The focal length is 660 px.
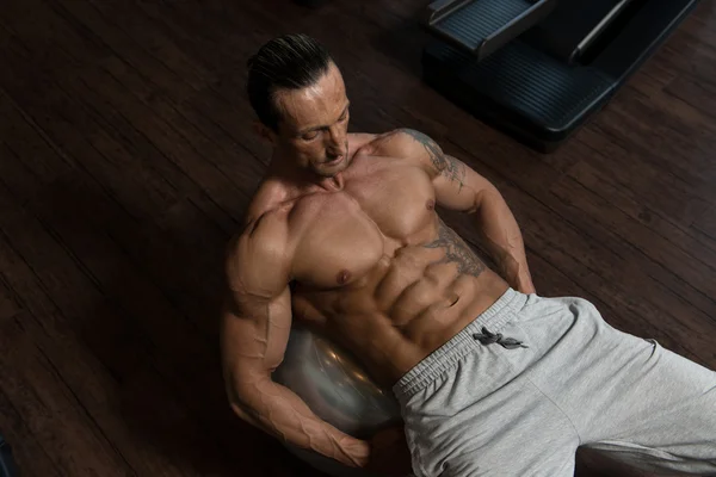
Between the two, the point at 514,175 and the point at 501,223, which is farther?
the point at 514,175

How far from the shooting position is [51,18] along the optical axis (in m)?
2.29

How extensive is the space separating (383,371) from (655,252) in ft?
2.86

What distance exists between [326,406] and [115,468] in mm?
530

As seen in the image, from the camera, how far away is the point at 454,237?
3.69 ft

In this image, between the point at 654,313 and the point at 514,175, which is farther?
the point at 514,175

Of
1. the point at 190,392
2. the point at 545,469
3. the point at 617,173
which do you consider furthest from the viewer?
the point at 617,173

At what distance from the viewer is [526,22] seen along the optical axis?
1.69 metres

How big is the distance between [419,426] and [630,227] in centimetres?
92

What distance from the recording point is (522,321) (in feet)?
3.49

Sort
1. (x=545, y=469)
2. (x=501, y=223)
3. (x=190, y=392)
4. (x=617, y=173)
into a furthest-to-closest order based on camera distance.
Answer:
(x=617, y=173), (x=190, y=392), (x=501, y=223), (x=545, y=469)

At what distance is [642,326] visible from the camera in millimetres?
1479

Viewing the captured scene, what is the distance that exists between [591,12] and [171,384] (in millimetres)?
1453

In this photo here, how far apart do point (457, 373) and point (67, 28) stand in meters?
1.91

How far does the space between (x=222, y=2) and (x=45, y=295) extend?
1227 mm

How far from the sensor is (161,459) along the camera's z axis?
4.45ft

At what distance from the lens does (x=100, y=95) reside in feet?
6.69

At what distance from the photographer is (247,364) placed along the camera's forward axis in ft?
3.27

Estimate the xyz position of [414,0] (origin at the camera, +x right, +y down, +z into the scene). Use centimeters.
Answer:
(19, -81, 226)

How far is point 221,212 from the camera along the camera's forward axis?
1717mm

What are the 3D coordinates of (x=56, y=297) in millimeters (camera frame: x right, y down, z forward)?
(-724, 142, 1596)

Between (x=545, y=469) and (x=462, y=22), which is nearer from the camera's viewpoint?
(x=545, y=469)

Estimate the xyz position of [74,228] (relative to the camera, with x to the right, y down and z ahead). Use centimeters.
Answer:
(-73, -3, 172)
